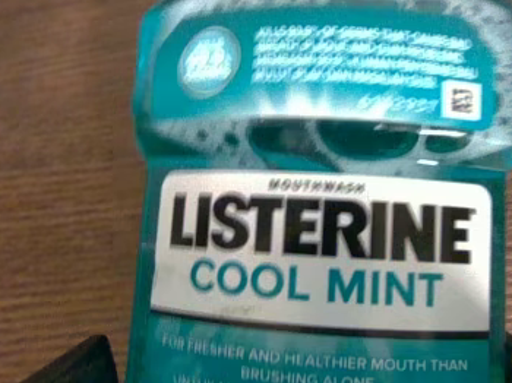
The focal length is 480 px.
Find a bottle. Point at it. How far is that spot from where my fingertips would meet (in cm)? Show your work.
Where the fingertips would meet: at (296, 358), depth ≈ 9.5 cm
Bottle: at (334, 88), depth ≈ 7.3 cm
Forward = object depth - fingertip depth = 7.3 - 9.5 = -2.2 cm
Right of the fingertips ≈ 0.6 cm
Down from the fingertips ≈ -5.0 cm
Total distance = √(forward² + right² + down²) = √((-2.2)² + 0.6² + (-5.0)²) = 5.5 cm
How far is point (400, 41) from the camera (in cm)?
7.5
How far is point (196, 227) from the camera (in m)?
0.075
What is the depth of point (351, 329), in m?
0.070
